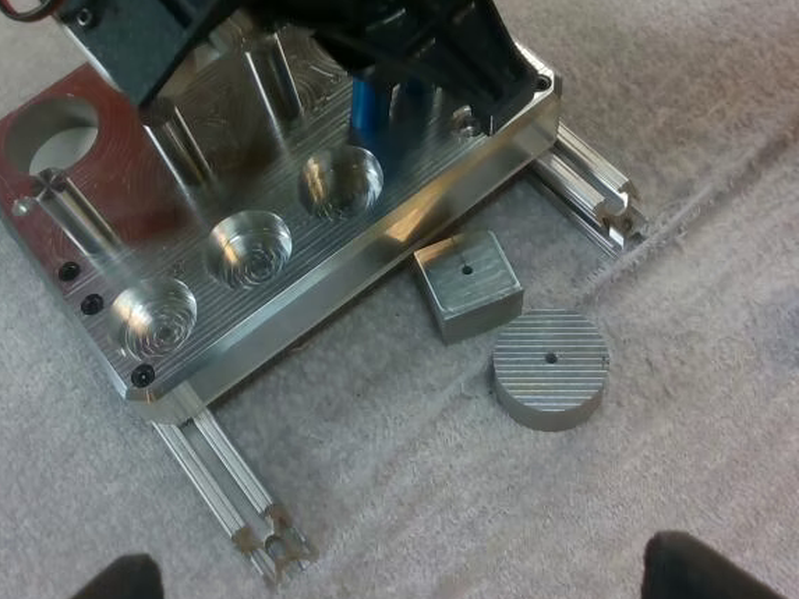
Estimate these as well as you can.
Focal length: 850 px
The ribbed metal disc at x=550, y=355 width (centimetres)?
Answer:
4.8 cm
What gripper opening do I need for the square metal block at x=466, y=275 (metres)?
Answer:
0.040 m
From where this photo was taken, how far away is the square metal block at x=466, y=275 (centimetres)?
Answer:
39.3 cm
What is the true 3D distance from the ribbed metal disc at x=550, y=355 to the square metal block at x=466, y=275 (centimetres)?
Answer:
5.5 cm
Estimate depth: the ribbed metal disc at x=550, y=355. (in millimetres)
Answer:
372 mm
